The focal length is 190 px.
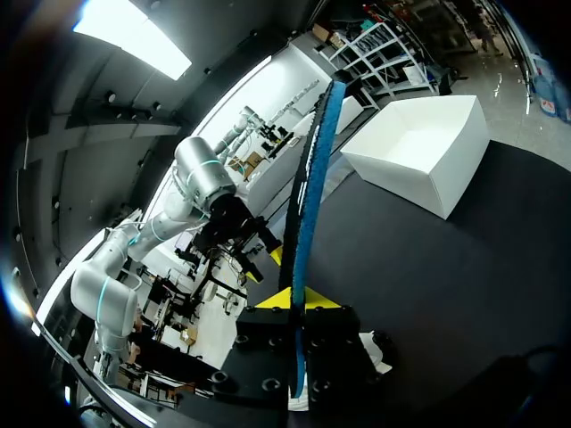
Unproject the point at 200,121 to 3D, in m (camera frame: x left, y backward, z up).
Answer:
(2.353, -3.578, 2.335)

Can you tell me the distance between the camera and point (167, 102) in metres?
2.64

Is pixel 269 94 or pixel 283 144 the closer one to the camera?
pixel 283 144

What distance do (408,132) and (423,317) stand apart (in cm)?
63.7

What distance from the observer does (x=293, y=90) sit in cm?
378.5

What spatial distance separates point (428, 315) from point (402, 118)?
0.65 meters

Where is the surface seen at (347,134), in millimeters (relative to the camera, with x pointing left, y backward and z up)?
(-311, -1087, 548)

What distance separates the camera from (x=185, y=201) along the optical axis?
15.59 inches

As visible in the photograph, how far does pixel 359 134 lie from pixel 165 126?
4078 millimetres

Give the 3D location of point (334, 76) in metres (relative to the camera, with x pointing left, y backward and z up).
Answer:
(-0.808, -3.335, 3.301)

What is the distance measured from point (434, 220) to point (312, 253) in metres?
0.39

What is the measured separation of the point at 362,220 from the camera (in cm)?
52.3

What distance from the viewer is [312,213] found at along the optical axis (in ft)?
0.28

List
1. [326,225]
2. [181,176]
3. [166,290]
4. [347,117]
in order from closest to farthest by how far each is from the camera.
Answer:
[181,176]
[326,225]
[347,117]
[166,290]

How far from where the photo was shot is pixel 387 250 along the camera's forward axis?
0.40m

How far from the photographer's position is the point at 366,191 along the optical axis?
59.4cm

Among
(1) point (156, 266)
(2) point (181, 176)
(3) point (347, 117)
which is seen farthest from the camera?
(1) point (156, 266)

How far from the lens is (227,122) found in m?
3.87

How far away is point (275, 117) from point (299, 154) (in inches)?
89.48

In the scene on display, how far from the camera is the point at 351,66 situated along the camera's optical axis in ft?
10.56

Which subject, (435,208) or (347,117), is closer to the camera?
(435,208)

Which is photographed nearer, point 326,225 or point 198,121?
point 326,225

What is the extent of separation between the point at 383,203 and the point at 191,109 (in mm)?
4822
